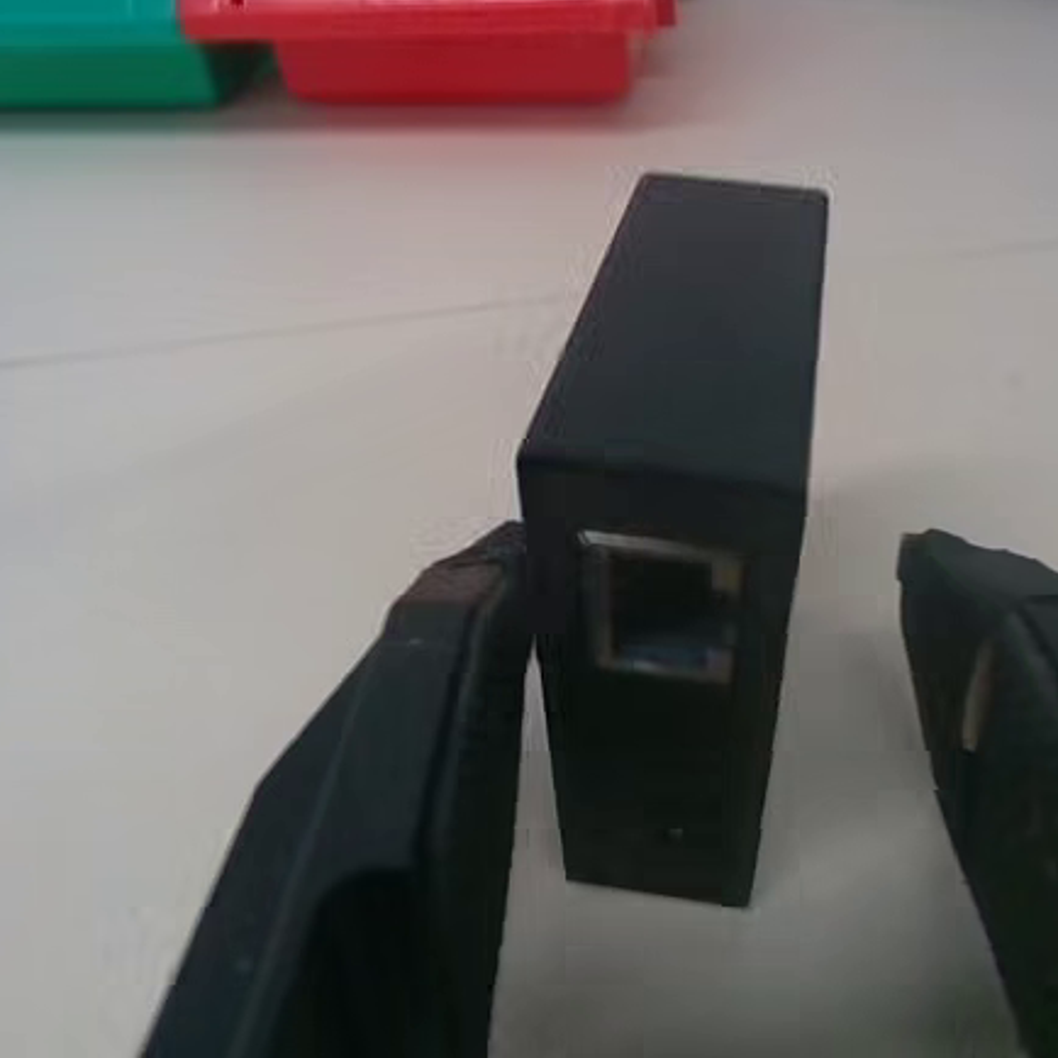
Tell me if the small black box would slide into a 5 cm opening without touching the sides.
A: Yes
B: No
A
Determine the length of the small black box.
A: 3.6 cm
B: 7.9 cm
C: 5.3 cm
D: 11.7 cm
B
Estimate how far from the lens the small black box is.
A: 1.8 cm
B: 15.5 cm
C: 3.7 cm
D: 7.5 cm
D
